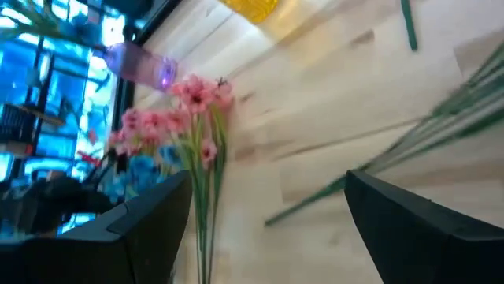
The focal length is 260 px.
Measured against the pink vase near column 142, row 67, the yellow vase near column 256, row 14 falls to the right in the image.
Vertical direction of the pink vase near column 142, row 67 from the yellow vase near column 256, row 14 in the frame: down
